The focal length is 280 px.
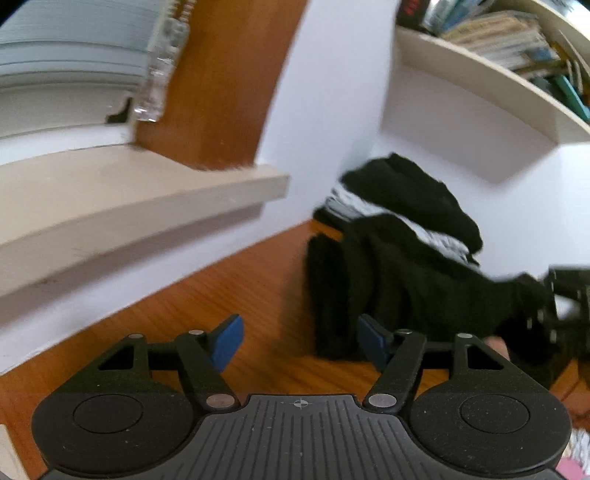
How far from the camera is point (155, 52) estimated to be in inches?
6.28

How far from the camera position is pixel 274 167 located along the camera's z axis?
1.069ft

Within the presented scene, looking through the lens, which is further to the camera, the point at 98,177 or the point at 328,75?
the point at 328,75

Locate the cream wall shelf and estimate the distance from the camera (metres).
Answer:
(479, 78), 0.464 metres

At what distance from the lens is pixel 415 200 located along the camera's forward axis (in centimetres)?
53.5

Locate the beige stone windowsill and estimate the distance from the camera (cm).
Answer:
[111, 207], 12.0 cm

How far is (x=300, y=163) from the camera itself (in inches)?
15.06

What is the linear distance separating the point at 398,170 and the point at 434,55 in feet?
1.05

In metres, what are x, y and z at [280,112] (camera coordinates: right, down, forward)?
(-0.024, -0.150, 0.277)

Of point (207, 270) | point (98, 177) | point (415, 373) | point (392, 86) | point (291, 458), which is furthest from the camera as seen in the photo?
point (392, 86)

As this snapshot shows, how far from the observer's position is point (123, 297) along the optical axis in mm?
197

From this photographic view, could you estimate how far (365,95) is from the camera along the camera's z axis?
0.48 meters

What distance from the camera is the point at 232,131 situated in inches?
8.44

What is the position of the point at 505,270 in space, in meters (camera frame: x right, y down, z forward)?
(0.653, 0.067, 0.711)

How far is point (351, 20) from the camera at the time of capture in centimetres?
29.2

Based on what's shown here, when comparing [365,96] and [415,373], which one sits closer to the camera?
[415,373]

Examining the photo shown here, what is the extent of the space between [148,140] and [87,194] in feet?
0.41

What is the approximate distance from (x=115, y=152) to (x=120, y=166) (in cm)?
4.4

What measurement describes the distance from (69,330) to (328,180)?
47.9 cm
